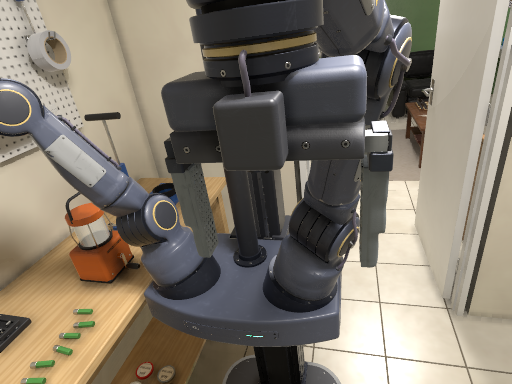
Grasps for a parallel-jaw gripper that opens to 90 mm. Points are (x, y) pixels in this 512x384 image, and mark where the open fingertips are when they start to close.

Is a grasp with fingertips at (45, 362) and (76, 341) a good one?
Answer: No

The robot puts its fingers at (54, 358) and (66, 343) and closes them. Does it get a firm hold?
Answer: Yes

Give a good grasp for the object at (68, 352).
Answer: [[56, 358], [68, 344]]

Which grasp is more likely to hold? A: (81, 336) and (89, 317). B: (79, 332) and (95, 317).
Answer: B

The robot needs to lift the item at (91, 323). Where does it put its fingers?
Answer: [[67, 328], [98, 326]]

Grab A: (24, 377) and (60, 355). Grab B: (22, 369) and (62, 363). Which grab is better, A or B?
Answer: B

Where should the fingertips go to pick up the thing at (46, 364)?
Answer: [[38, 373], [46, 359]]

